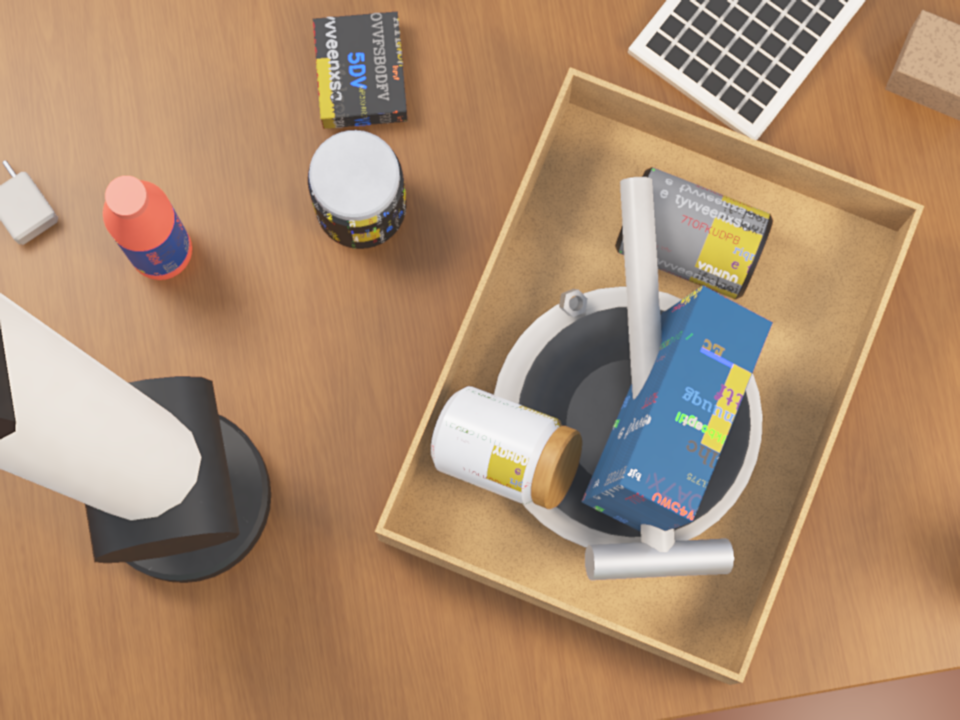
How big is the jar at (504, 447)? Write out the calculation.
Real size ≈ 11.4 cm
Opposite edges: (437, 422), (574, 474)
Apparent size = √((574 - 437)² + (474 - 422)²) = 147 px
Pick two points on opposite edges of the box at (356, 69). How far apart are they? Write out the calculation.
Real size ≈ 7.0 cm
Opposite edges: (317, 73), (402, 66)
Apparent size = √((402 - 317)² + (73 - 66)²) = 85 px
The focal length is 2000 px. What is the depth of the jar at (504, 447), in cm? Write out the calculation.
Depth = focal length · real size / apparent size = 2000 · 11.4 / 147 = 155.1 cm
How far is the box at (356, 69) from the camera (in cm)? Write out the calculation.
Depth = focal length · real size / apparent size = 2000 · 7.0 / 85 = 164.7 cm
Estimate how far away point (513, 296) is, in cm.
162.9
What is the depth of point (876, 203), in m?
1.59
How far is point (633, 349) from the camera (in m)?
1.53
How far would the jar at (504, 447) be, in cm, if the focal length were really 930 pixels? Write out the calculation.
Depth = focal length · real size / apparent size = 930 · 11.4 / 147 = 72.1 cm
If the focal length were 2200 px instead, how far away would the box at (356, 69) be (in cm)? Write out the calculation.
Depth = focal length · real size / apparent size = 2200 · 7.0 / 85 = 181.2 cm
